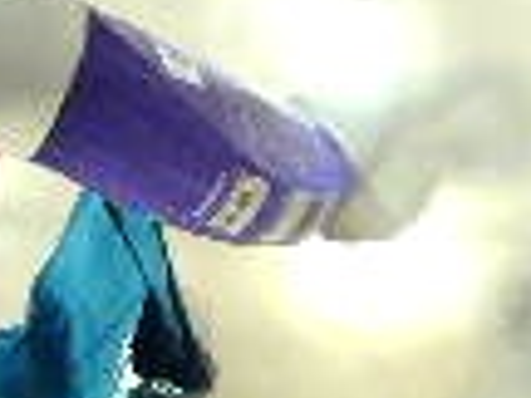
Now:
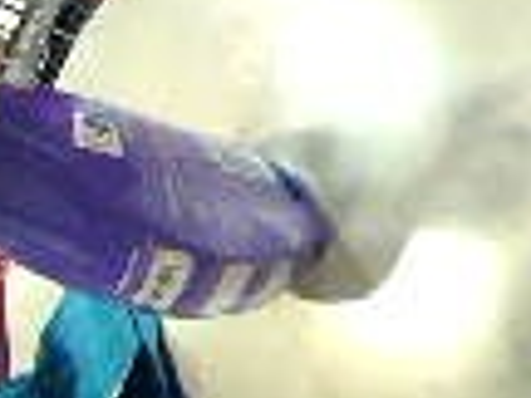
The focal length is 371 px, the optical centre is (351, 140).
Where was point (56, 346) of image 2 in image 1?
[46, 298]
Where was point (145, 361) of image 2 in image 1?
[154, 307]
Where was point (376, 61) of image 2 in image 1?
[405, 30]
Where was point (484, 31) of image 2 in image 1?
[507, 13]
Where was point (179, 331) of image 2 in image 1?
[191, 278]
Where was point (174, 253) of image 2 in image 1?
[253, 179]
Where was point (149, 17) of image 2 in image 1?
out of view
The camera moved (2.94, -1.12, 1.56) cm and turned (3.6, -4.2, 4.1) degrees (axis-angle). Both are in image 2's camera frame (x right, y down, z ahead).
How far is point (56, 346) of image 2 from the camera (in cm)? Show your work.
Match in image 1: (46, 298)
Lens distortion: too large to triangulate
Depth by eye ≈ 28.7 cm
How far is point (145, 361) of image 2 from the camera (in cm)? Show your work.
Match in image 1: (154, 307)
Lens distortion: too large to triangulate
Depth by eye ≈ 21.9 cm
